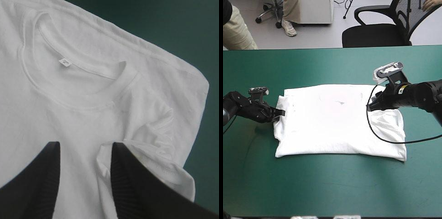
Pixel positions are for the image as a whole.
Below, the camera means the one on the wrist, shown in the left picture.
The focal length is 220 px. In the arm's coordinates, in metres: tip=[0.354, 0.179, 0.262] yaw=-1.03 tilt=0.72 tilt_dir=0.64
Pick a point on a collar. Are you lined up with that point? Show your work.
Collar: at (80, 101)
Where the gripper would land if lowered vertically: (94, 172)
Error right in the picture ~ -0.021 m
Error up in the picture ~ 0.094 m
Picture right, in the arm's axes = (cos(yaw), sin(yaw)) = (cos(-1.03), sin(-1.03)) = (0.515, -0.857)
Picture up, in the arm's axes = (-sin(yaw), cos(yaw)) = (0.857, 0.515)
Move = error right * picture right + error up * picture up = -0.021 * (0.515, -0.857) + 0.094 * (0.857, 0.515) = (0.070, 0.066) m
Goal = tip + move = (0.354, 0.179) + (0.070, 0.066) = (0.424, 0.245) m
Length of the move = sqrt(0.070**2 + 0.066**2) = 0.096 m
Lined up (within 0.02 m)? 0.096 >= 0.02, so no
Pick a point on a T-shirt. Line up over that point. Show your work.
T-shirt: at (28, 90)
Where the gripper would land if lowered vertically: (94, 172)
Error right in the picture ~ -0.095 m
Error up in the picture ~ 0.110 m
Picture right, in the arm's axes = (cos(yaw), sin(yaw)) = (cos(-1.03), sin(-1.03)) = (0.515, -0.857)
Picture up, in the arm's axes = (-sin(yaw), cos(yaw)) = (0.857, 0.515)
Move = error right * picture right + error up * picture up = -0.095 * (0.515, -0.857) + 0.110 * (0.857, 0.515) = (0.045, 0.138) m
Goal = tip + move = (0.354, 0.179) + (0.045, 0.138) = (0.399, 0.317) m
Length of the move = sqrt(0.045**2 + 0.138**2) = 0.145 m
Lined up before moving (within 0.02 m)? 0.145 >= 0.02, so no
